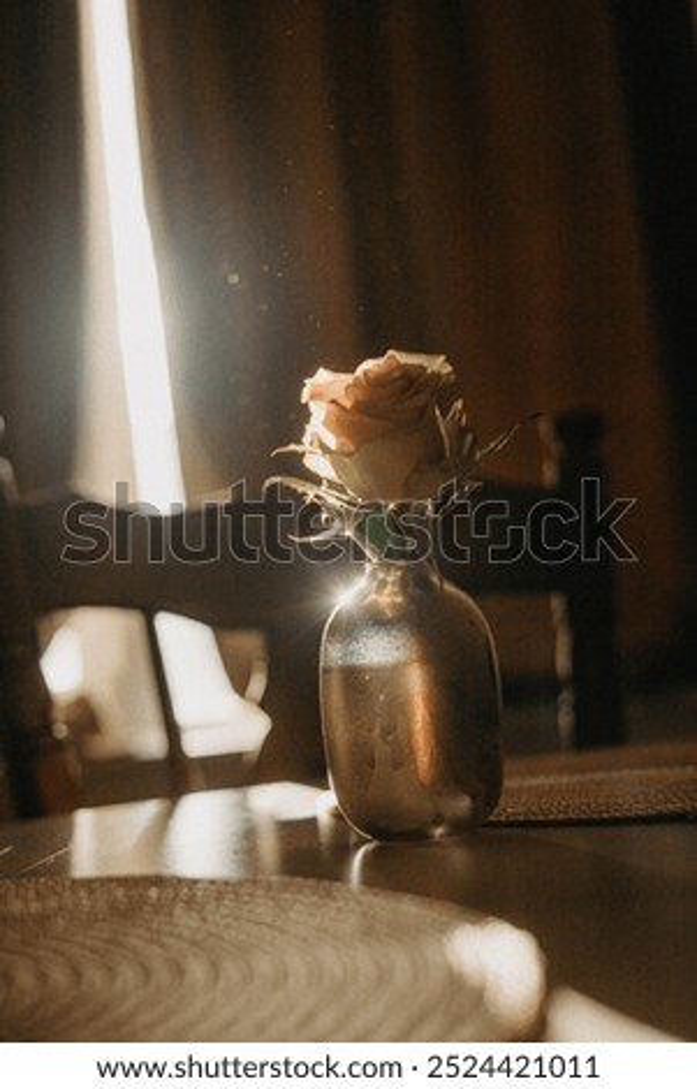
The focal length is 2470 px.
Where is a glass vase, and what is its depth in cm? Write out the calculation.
Pixel: (411, 705)
Opposite edges: (399, 564), (422, 837)
Apparent span = √((422 - 399)² + (837 - 564)²) = 274 px
Real span ≈ 10.3 cm
Depth = focal length × real span / apparent span = 2470 × 10.3 / 274 = 92.9 cm
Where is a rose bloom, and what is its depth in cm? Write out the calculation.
Pixel: (385, 427)
Opposite edges: (309, 425), (471, 432)
Apparent span = √((471 - 309)² + (432 - 425)²) = 162 px
Real span ≈ 6.1 cm
Depth = focal length × real span / apparent span = 2470 × 6.1 / 162 = 93.0 cm
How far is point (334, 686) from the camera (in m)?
0.937
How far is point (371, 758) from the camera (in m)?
0.929
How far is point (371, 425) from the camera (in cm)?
92.2
